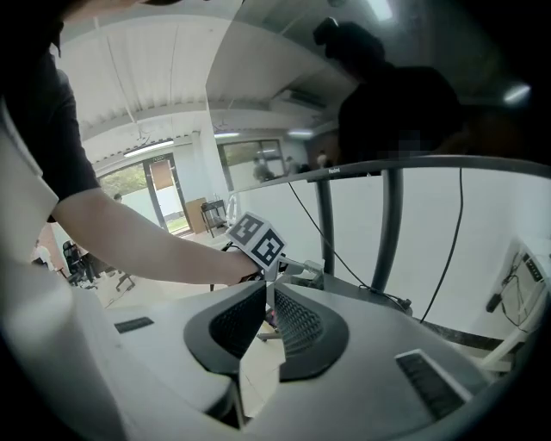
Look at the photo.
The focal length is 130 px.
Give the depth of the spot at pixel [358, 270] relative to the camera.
It's roughly 79.0 cm from the lens.
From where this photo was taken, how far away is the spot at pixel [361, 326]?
The depth is 4.3 cm.
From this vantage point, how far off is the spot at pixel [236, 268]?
That's 22.7 cm.
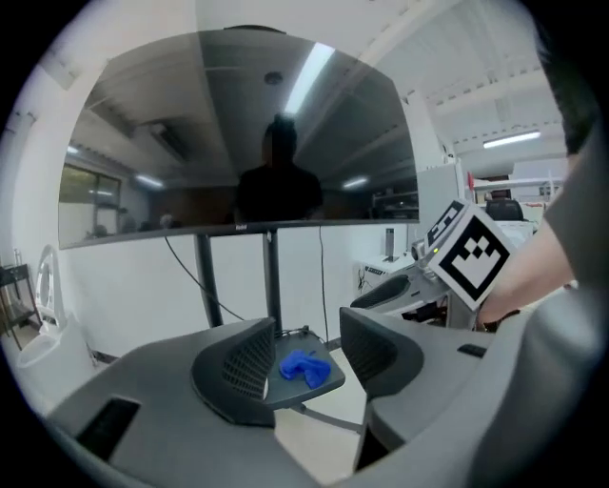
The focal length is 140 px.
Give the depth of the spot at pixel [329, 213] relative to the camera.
It's roughly 33.1 cm from the lens.
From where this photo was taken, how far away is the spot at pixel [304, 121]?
The depth is 29.0 cm.
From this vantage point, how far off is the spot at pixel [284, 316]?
That's 88.1 cm.
